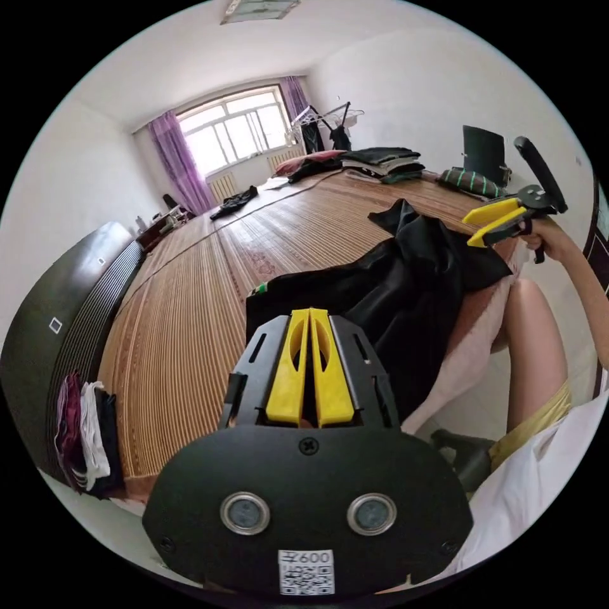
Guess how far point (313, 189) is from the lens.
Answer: 35.1 in
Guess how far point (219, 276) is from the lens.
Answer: 21.2 in
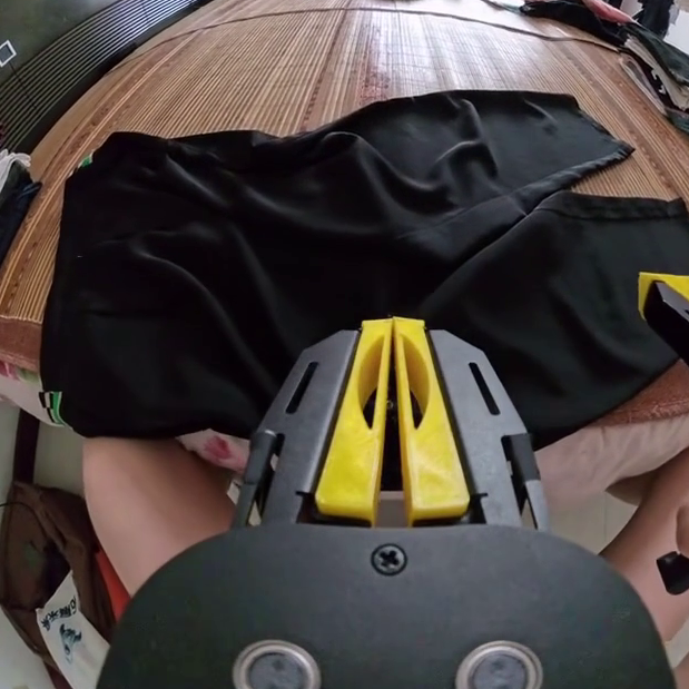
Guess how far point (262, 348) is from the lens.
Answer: 9.7 in
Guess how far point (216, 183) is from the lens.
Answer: 12.7 in
